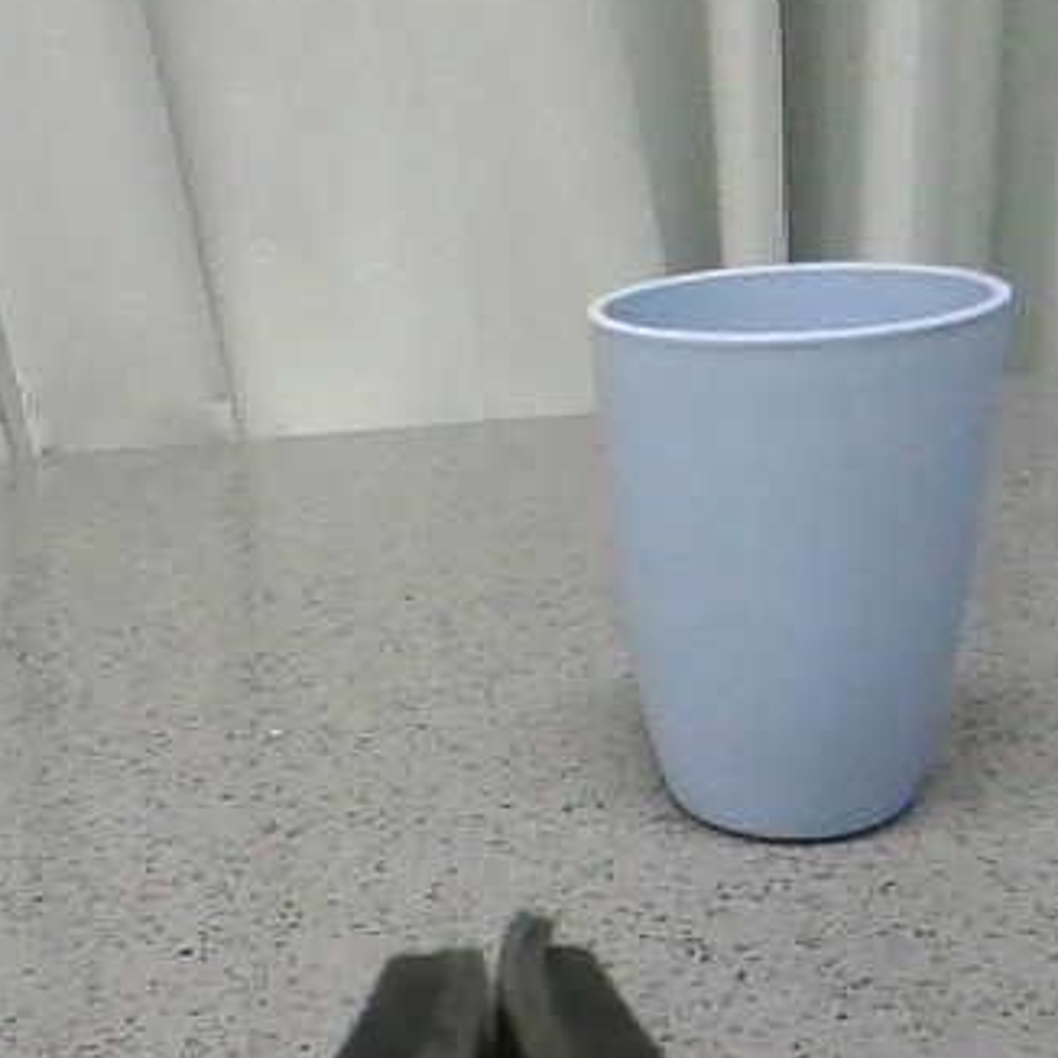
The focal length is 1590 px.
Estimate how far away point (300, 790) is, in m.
0.362
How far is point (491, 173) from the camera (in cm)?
64.1
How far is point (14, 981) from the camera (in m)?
0.295
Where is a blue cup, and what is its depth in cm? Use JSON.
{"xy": [799, 543], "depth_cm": 28.7}
